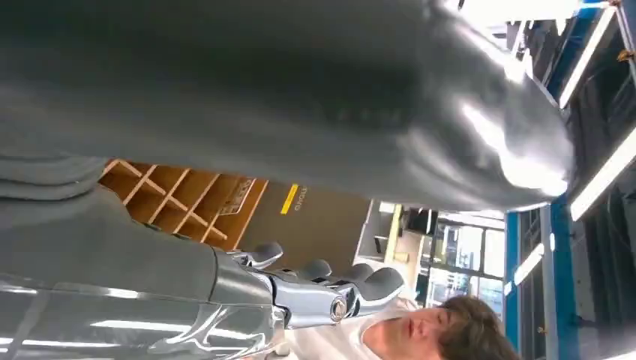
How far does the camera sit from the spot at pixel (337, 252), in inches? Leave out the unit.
16
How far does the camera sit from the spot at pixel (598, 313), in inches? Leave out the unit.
115
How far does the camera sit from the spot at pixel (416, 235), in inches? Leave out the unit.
126
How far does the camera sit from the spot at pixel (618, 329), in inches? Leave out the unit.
107
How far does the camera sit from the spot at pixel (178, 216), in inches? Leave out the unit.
12
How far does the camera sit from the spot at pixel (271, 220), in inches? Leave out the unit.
20
